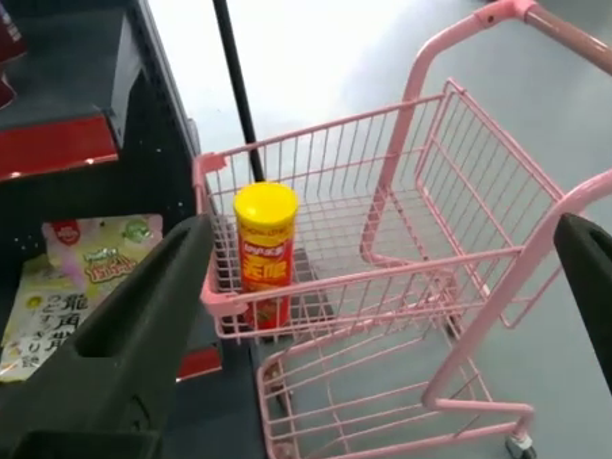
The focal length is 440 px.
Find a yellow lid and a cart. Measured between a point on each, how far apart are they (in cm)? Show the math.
Yellow lid: at (266, 201), depth ≈ 48.7 cm
Cart: at (363, 377), depth ≈ 119.5 cm
Gap in the image plane ≈ 42.3 cm
Depth gap = 119.5 − 48.7 = 70.8 cm
Straight-line distance = √(gap in the image plane² + depth gap²) = √(42.3² + 70.8²) = 82.5 cm
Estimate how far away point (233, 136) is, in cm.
199.2
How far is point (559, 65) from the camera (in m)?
2.461
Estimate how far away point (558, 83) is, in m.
2.349
